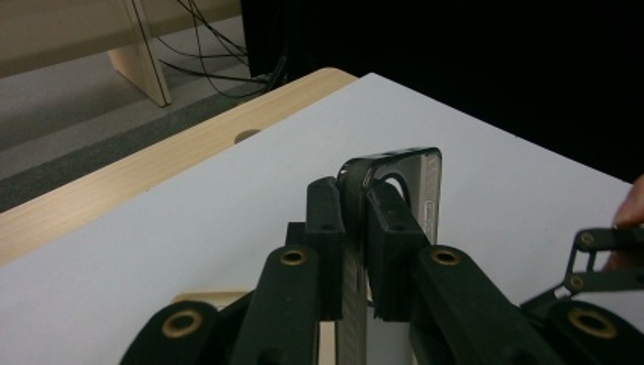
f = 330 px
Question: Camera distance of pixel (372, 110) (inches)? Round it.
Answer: The camera is 19 in from pixel (372, 110).

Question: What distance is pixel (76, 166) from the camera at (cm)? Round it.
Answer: 135 cm, roughly.

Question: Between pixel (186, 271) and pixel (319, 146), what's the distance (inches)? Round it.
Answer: 8 in or so.

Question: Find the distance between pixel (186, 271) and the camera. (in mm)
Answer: Close to 290 mm.

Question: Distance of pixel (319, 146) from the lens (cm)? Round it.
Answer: Close to 42 cm.

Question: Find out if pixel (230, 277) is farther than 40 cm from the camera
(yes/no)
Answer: no

